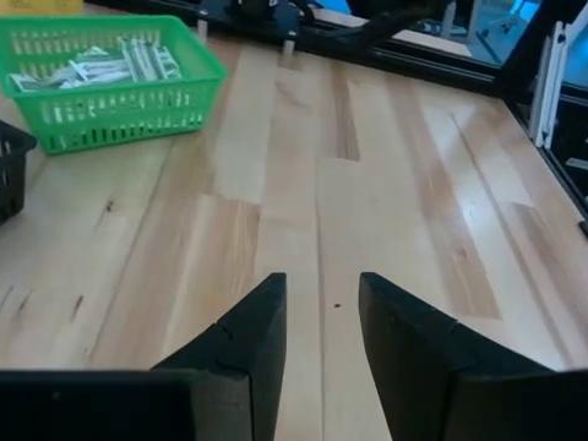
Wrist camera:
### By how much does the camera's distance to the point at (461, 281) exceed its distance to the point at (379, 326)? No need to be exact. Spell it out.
twenty-one centimetres

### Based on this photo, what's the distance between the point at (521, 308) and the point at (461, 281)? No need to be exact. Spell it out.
five centimetres

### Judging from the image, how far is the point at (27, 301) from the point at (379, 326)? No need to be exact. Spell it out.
twenty-one centimetres

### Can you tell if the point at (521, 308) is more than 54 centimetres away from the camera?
no

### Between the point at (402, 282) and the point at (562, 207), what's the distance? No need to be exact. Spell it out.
twenty-three centimetres

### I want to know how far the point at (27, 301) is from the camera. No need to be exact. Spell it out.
twenty-one centimetres

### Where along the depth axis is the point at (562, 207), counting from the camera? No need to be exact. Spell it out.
forty centimetres

